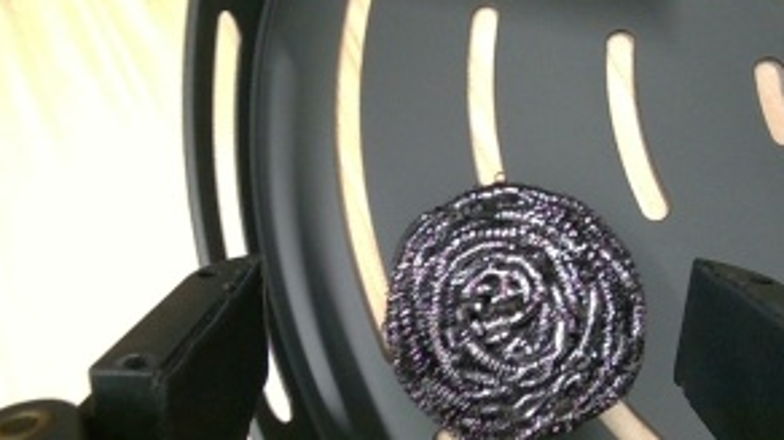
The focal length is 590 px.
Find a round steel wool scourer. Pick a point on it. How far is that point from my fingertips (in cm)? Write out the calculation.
Where the fingertips would meet: at (461, 280), depth ~ 11.2 cm
Round steel wool scourer: at (516, 301), depth ~ 12.3 cm
Ahead = object depth - fingertip depth = 12.3 - 11.2 = 1.1 cm
Right of the fingertips ~ 1.3 cm
Down from the fingertips ~ 0.5 cm
Total distance = sqrt(ahead**2 + right**2 + down**2) = sqrt(1.1**2 + 1.3**2 + 0.5**2) = 1.8 cm
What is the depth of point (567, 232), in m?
0.126
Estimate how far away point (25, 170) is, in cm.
19.1
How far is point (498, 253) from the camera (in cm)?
12.7
